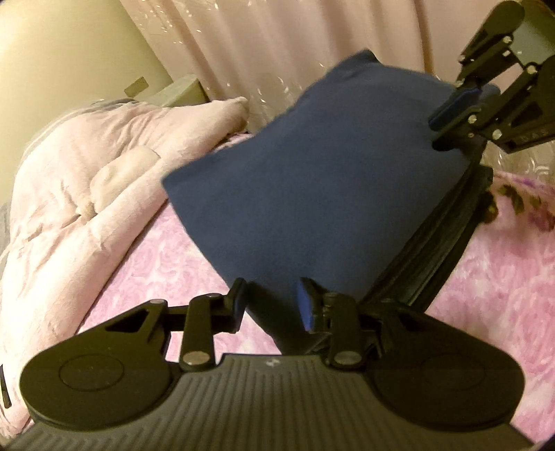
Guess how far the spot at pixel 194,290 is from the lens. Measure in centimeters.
42.9 centimeters.
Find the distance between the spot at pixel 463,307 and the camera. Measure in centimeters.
24.0 centimeters.
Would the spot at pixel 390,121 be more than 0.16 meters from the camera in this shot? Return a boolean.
True
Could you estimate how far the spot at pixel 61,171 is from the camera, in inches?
24.6 inches.
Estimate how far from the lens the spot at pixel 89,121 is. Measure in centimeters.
70.8 centimeters.
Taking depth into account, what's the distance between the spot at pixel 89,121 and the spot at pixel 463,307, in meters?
1.113 meters.
